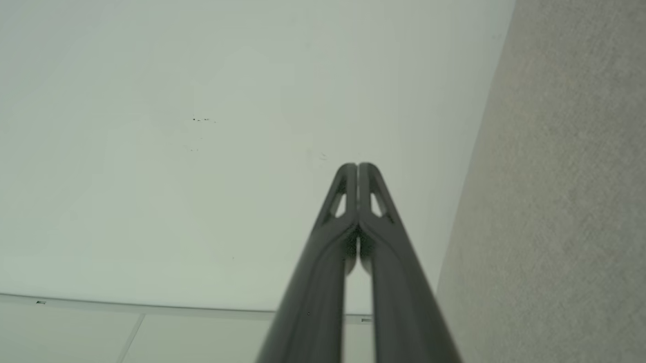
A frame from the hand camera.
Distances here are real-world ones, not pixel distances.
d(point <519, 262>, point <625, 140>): 13.4 centimetres
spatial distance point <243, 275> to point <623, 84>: 89.6 centimetres
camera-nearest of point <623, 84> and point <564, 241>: point <623, 84>
